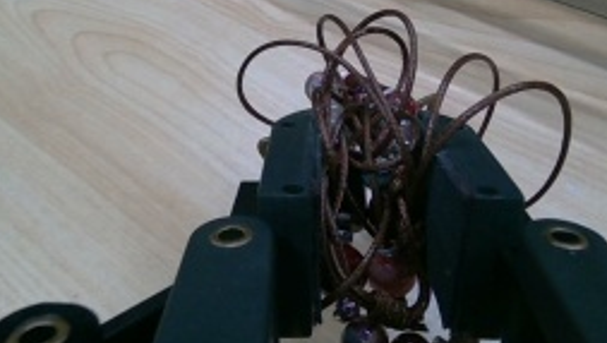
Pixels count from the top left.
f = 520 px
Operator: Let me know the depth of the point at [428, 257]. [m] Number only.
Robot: 0.089
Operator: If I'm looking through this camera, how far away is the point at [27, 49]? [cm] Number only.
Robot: 22.4
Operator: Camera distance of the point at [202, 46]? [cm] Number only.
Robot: 21.6
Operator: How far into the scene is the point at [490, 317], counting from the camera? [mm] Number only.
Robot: 78
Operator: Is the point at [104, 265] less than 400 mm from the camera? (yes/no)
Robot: Yes.
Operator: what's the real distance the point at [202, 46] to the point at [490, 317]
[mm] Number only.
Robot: 171
